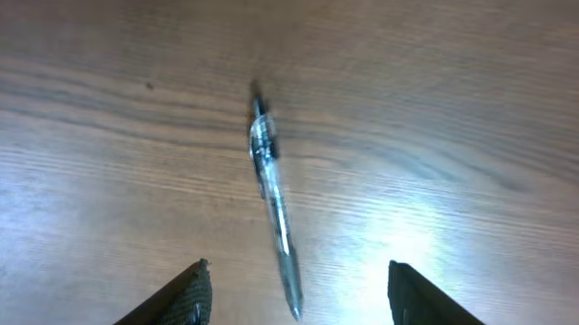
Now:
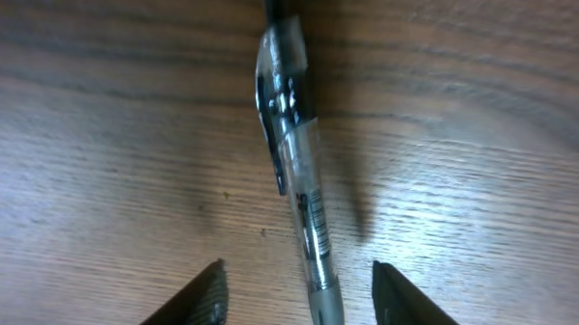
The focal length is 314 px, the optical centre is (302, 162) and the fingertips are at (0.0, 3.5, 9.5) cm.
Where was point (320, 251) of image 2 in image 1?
[285, 231]
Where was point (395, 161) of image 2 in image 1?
[322, 181]
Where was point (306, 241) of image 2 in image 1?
[275, 224]
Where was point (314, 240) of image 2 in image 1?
[280, 224]
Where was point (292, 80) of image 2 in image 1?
[269, 141]
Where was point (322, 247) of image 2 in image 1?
[286, 228]
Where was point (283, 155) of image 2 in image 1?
[263, 177]
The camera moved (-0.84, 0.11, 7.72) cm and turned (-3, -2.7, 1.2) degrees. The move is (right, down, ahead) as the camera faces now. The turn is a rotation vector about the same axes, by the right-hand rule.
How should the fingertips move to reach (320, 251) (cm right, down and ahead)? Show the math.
In image 1: (285, 231)
Lens distortion: small
Without the rotation = (285, 231) rotated by (3, 2.7, -1.2) degrees = (301, 214)
Disparity in y = 214 - 251 = -37 px
Pixels from centre = 214 - 162 = 52 px
Depth = (focal length * move down - pixels from centre * move ahead) / disparity = (314 * 0.11 - 52 * 7.72) / (-37) = (34.54 - 401.44) / (-37) = -366.9 / (-37) = 9.9 cm
Right of the camera = (x - centre x) * depth / focal length = (320 - 302) * 9.9 / 314 = 0.6 cm
Down from the camera = (y - centre y) * depth / focal length = (251 - 162) * 9.9 / 314 = 2.8 cm
From the fingertips = (right, down, depth) - fingertips = (0.6, 2.8, 9.9) - (0.0, 3.5, 9.5) = (0.6, -0.7, 0.4) cm
Between the fingers? maybe
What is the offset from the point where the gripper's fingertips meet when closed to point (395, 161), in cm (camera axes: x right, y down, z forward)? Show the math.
In image 1: (322, 181)
Lens distortion: small
Without the rotation = (322, 181) rotated by (3, 2.7, -1.2) degrees = (337, 164)
Disparity in x = 337 - 395 = -58 px
Pixels from centre = 337 - 302 = 35 px
Depth = (focal length * move right - pixels from centre * move ahead) / disparity = (314 * (-0.84) - 35 * 7.72) / (-58) = (-263.76 - 270.2) / (-58) = -533.96 / (-58) = 9.2 cm
Right of the camera = (x - centre x) * depth / focal length = (395 - 302) * 9.2 / 314 = 2.7 cm
Down from the camera = (y - centre y) * depth / focal length = (161 - 162) * 9.2 / 314 = 0.0 cm
From the fingertips = (right, down, depth) - fingertips = (2.7, 0.0, 9.2) - (0.0, 3.5, 9.5) = (2.7, -3.5, -0.3) cm
Between the fingers? no
